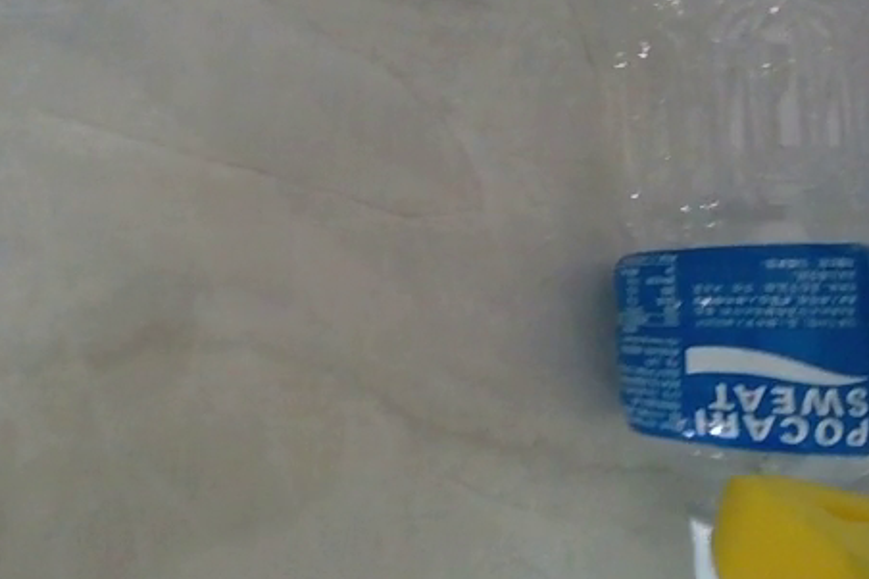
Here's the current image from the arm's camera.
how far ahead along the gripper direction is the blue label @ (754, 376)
66 mm more.

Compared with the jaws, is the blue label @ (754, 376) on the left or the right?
Going by the photo, right.

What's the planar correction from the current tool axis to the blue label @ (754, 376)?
Shift 91 mm right and 28 mm down.

